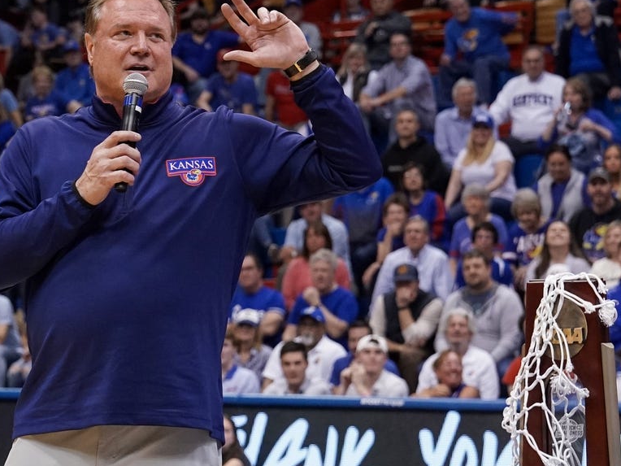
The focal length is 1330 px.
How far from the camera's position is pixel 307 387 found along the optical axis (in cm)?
1056

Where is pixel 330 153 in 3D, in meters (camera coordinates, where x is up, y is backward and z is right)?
(0.20, -3.35, 0.05)

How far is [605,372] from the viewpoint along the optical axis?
11.5ft

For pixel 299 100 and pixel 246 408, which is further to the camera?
pixel 246 408

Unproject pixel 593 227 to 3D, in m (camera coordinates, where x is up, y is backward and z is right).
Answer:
(0.05, -11.26, 2.39)

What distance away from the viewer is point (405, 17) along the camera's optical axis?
52.2 ft

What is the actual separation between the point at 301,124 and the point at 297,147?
42.2ft

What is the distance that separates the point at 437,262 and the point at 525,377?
8.22 m

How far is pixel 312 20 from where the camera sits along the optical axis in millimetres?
19546

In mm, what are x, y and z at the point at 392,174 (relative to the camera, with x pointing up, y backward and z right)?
(599, -13632, 836)

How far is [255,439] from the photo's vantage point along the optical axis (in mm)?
9016

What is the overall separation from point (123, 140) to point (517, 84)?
36.5 feet

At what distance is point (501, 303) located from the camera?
35.1 feet

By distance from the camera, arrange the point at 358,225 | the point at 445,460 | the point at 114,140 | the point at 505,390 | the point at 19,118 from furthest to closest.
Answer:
the point at 19,118
the point at 358,225
the point at 505,390
the point at 445,460
the point at 114,140

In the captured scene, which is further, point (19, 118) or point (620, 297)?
point (19, 118)

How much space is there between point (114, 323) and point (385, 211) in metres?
9.62

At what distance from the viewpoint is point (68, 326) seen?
3.19m

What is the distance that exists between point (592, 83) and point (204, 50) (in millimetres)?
5386

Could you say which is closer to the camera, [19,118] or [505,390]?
[505,390]

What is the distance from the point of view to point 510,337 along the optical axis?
10551 millimetres

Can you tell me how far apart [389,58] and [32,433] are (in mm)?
12825

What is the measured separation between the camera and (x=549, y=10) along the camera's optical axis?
16.5m

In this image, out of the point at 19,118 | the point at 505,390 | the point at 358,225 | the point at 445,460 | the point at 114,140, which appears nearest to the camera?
the point at 114,140
